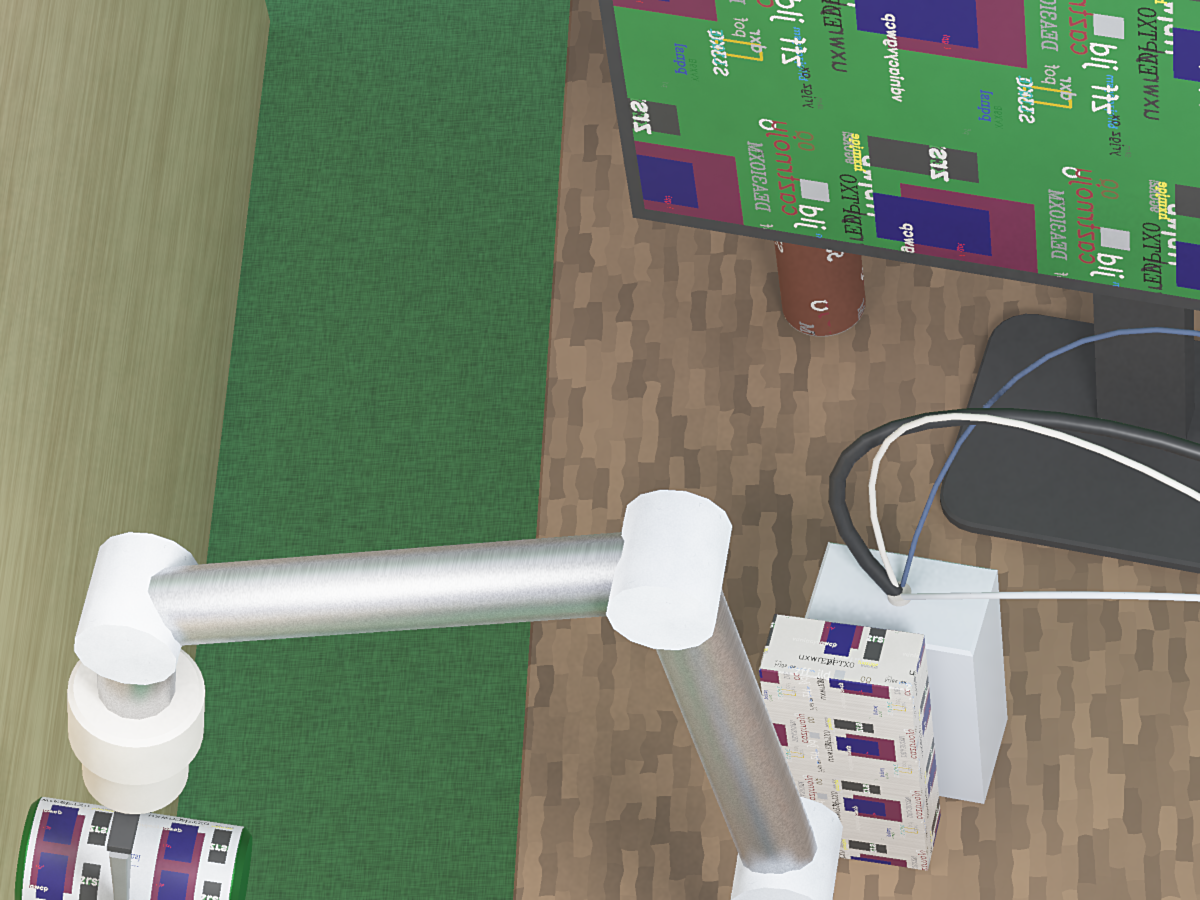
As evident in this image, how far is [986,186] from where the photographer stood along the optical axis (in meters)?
2.645

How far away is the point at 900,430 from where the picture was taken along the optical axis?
2.465 metres

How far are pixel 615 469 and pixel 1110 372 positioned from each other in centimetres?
31.4

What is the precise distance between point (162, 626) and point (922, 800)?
50.4cm

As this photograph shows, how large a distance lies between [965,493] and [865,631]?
28.8 centimetres

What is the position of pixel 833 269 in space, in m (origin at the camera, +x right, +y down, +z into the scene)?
(0.145, -0.112, 2.834)

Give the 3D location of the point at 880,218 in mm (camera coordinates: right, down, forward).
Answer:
(165, -136, 2697)

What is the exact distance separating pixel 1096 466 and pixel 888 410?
0.459 feet

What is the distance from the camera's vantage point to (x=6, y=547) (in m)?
2.951

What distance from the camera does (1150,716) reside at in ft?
8.818

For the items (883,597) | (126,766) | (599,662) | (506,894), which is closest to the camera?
(126,766)

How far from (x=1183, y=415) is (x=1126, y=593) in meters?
0.360

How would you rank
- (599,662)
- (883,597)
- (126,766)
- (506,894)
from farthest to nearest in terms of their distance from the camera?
(506,894)
(599,662)
(883,597)
(126,766)

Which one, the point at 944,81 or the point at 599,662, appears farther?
the point at 599,662

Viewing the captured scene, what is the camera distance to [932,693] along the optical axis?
258.4 cm

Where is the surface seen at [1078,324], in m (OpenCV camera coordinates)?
(0.299, -0.078, 2.860)

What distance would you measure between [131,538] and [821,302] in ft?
2.185

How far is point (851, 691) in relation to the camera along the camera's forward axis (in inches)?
98.78

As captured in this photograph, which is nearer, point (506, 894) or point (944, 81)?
point (944, 81)

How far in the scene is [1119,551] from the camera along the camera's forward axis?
2.752 meters

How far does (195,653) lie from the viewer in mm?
3543

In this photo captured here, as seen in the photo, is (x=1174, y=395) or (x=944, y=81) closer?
(x=944, y=81)

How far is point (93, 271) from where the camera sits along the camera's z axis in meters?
3.230
